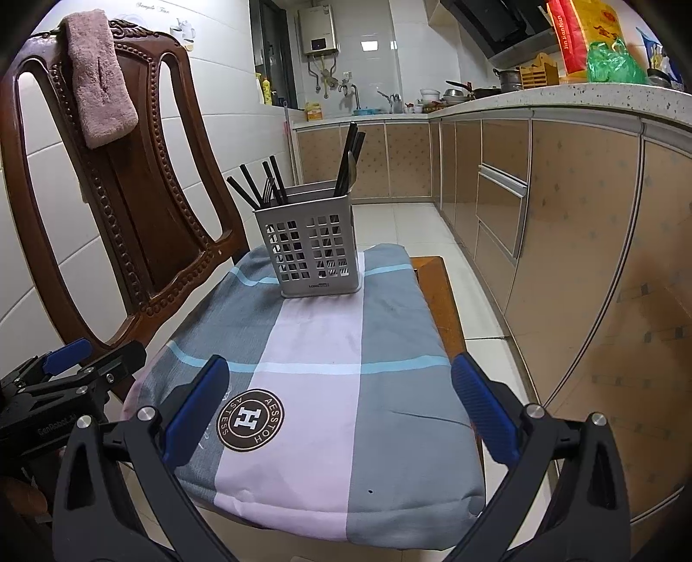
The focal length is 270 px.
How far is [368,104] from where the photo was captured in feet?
7.282

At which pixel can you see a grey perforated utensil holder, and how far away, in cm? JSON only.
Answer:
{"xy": [312, 251], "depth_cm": 39.8}

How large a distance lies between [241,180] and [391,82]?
189.7 centimetres

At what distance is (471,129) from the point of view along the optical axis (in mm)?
967

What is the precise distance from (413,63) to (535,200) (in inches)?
80.45

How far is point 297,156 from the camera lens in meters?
2.017

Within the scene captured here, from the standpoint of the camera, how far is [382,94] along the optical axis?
199.3 cm

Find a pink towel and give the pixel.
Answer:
[102,78]

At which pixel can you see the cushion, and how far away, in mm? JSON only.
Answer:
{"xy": [329, 355], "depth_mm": 318}

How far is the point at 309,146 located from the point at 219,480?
93.28 inches

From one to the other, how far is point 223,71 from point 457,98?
1638mm

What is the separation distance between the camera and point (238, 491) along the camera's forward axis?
0.577 feet

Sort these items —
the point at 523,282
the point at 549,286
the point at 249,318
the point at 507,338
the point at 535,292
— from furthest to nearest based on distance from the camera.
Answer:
the point at 507,338 → the point at 523,282 → the point at 535,292 → the point at 549,286 → the point at 249,318

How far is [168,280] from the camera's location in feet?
1.104

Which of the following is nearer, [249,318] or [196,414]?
[196,414]

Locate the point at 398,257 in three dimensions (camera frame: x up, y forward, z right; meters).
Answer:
(0.043, 0.478, 0.102)

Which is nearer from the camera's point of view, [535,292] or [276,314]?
[276,314]

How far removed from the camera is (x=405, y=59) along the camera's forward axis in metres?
1.694

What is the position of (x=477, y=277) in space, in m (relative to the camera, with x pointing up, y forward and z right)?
(0.015, 1.158, 0.639)

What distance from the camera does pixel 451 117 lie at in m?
1.241
